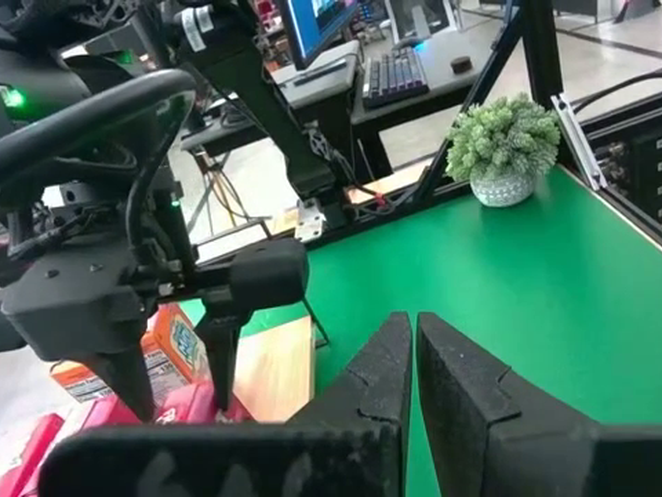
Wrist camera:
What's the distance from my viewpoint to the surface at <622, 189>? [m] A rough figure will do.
0.71 metres
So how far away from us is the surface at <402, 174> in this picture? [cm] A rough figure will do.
83 centimetres
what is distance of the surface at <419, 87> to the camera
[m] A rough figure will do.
1.03 metres
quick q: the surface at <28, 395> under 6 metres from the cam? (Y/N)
Y
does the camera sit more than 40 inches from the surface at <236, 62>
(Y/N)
N
